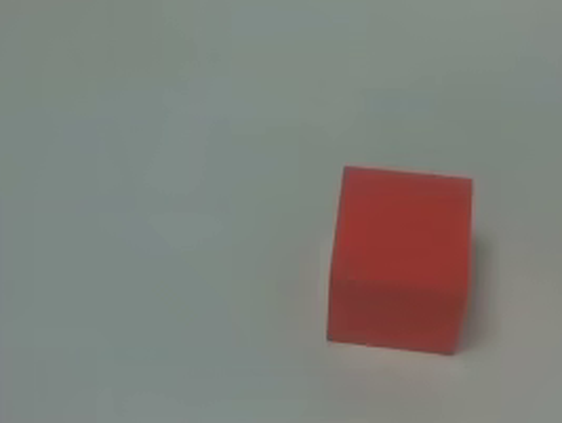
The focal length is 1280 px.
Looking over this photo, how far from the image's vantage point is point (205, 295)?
0.412 meters

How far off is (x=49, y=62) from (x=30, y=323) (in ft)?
0.378

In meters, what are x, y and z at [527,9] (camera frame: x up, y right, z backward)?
(0.078, 0.095, -0.497)

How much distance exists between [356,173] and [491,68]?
10.8 cm

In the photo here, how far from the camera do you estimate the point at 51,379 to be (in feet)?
1.285

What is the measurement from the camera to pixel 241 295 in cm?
41.2

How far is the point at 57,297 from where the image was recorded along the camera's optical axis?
16.13 inches

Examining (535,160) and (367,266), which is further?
(535,160)

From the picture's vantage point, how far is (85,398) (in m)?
0.388

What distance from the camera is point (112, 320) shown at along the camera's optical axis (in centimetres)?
40.5

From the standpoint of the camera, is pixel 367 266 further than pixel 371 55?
No

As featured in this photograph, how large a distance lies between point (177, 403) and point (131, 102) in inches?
4.92

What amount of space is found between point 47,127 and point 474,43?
0.163 meters

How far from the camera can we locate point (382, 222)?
15.06 inches

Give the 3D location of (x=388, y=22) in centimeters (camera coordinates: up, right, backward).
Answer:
(7.3, 4.1, -49.1)

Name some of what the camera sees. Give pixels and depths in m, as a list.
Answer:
- red cube [400,259]: 0.375 m

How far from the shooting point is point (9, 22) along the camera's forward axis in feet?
1.598
